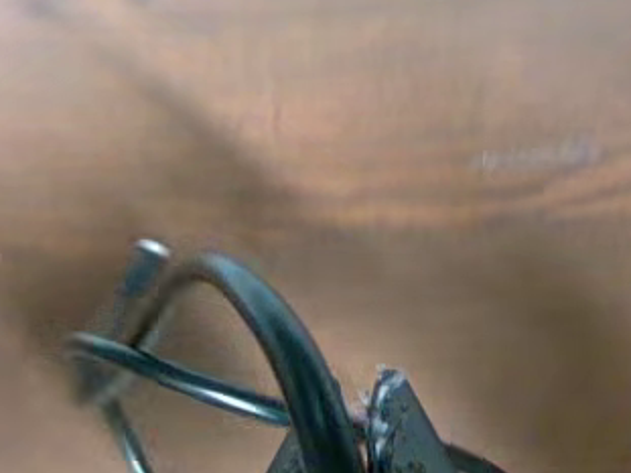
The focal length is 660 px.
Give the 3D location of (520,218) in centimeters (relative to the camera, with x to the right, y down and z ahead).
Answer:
(12.4, -1.1, 39.2)

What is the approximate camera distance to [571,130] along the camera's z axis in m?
0.42

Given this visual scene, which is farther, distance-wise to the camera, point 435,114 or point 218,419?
point 435,114

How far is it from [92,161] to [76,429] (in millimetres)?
184

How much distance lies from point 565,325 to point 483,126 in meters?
0.14

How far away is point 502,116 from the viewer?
1.415 ft

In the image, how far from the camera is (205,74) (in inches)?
19.20

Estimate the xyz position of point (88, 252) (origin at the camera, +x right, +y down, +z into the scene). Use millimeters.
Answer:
(-143, 10, 424)

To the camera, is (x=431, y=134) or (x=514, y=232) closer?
(x=514, y=232)

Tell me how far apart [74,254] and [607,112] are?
357 mm

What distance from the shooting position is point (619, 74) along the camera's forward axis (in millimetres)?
436

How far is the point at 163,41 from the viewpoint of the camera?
51.2 cm

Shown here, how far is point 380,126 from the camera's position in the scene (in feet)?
1.45

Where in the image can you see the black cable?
(262, 321)

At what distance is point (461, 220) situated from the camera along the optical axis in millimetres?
397

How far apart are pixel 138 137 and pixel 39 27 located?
0.16m

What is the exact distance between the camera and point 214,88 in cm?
47.9

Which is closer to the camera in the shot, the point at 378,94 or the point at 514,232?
the point at 514,232
